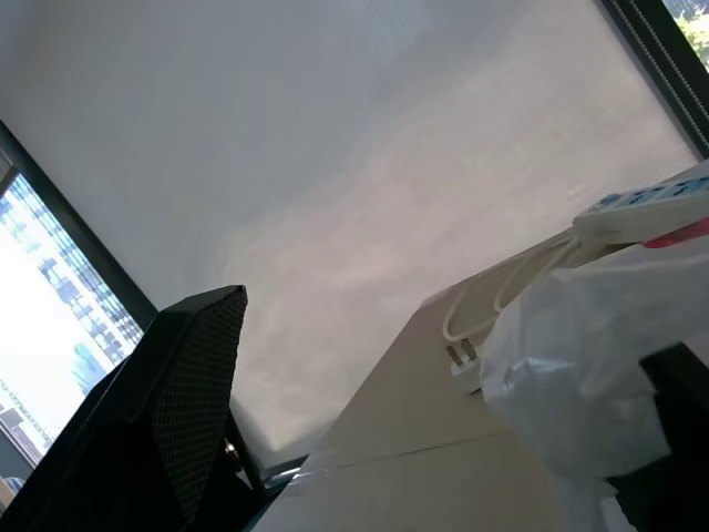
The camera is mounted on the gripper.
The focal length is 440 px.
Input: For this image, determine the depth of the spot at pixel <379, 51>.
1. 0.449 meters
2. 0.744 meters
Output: 2. 0.744 meters
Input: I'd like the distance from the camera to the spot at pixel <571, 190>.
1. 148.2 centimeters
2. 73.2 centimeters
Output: 2. 73.2 centimeters
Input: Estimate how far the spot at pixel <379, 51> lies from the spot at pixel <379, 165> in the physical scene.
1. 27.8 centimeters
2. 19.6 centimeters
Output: 2. 19.6 centimeters
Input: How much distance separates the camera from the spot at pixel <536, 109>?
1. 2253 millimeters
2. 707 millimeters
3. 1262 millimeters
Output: 2. 707 millimeters
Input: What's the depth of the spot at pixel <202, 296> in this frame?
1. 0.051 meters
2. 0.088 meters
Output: 2. 0.088 meters
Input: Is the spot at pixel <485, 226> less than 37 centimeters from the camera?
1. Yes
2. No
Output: 2. No
